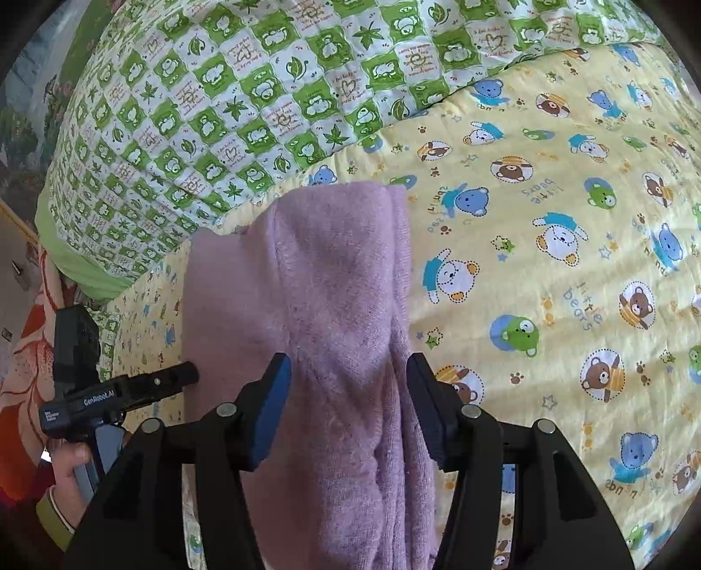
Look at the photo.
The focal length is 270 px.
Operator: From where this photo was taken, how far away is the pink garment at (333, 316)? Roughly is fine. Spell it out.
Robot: Fifteen centimetres.
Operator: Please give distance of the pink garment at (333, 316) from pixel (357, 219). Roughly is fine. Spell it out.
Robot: Six centimetres.
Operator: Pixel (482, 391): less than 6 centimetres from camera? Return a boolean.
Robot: False
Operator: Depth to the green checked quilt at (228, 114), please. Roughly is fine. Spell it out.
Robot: Twenty-three centimetres.
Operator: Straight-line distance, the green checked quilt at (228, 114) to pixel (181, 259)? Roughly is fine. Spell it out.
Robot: Twenty-five centimetres.
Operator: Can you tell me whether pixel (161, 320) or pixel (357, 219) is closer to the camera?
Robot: Pixel (357, 219).
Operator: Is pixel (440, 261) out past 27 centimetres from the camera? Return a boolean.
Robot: False
